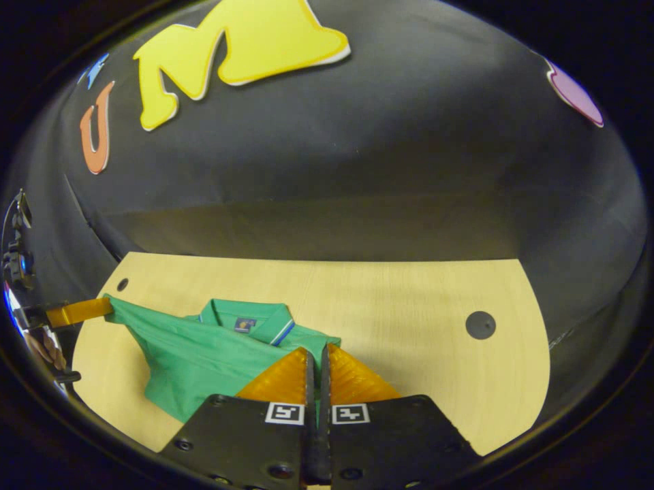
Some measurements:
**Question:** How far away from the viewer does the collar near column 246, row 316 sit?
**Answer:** approx. 329 mm

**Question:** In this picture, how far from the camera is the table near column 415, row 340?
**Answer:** approx. 262 mm

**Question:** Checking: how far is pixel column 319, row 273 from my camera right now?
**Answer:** approx. 390 mm

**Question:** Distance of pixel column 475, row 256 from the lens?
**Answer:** approx. 333 mm

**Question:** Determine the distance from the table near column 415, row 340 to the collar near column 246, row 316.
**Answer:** approx. 266 mm

